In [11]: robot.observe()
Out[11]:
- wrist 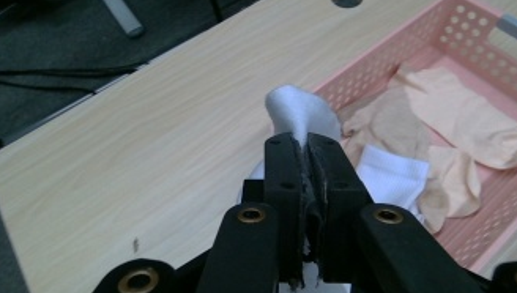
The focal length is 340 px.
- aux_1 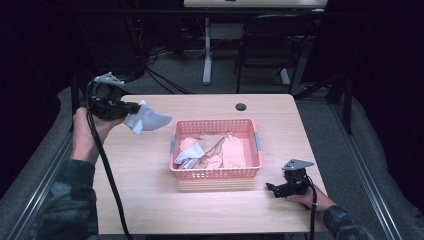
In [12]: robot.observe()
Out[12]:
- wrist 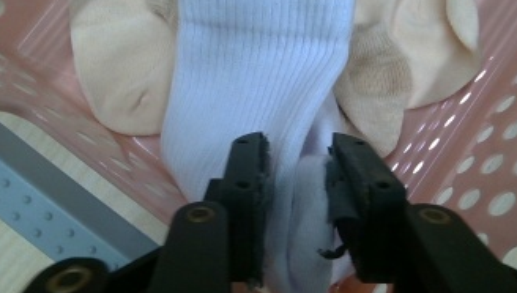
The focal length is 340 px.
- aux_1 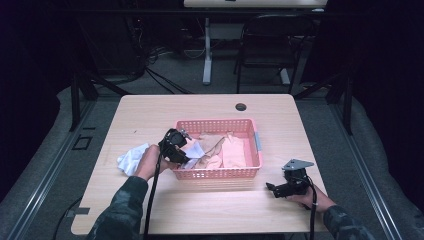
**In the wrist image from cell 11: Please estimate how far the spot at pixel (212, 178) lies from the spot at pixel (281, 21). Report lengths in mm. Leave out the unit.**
267

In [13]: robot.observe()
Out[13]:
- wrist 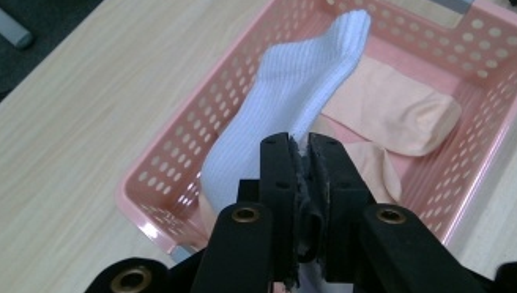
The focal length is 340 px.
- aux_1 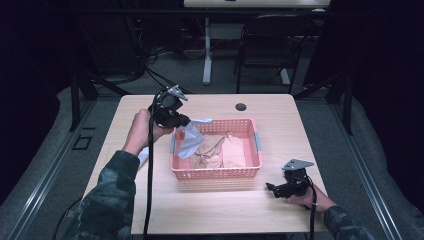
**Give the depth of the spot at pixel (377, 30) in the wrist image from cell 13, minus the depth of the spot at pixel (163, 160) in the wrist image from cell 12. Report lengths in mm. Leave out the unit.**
203

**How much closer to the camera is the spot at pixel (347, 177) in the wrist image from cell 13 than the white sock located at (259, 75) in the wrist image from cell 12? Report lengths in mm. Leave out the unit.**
45

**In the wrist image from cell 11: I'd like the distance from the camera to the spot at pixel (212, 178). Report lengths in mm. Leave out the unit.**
402

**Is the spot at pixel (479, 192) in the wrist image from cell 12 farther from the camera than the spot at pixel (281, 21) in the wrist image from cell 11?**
no

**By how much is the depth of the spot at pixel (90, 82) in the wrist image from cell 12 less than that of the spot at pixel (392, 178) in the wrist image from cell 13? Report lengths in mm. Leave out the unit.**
144

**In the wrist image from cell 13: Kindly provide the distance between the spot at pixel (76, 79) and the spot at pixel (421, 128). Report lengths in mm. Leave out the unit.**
372

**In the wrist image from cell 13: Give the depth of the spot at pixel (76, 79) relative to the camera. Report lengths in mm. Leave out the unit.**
392

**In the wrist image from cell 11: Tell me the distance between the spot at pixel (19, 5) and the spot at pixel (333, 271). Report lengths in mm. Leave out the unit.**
1960

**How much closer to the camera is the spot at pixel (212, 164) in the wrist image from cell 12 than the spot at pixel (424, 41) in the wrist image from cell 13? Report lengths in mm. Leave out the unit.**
205

